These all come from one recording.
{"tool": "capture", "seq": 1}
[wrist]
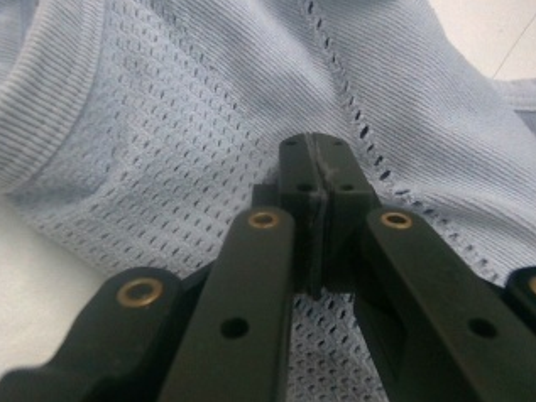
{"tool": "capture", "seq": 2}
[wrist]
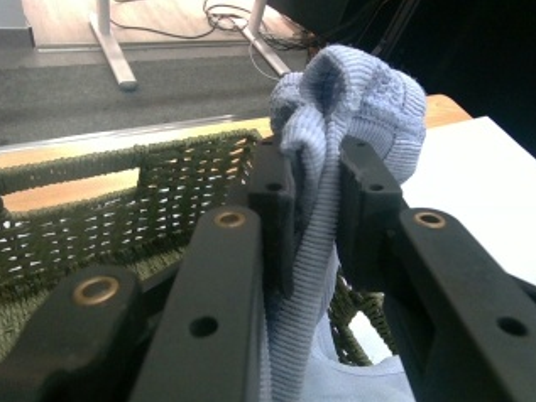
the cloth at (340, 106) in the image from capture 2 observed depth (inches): 4
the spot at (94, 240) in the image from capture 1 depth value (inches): 4
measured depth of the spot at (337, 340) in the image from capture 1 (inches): 4
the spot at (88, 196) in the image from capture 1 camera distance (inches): 4
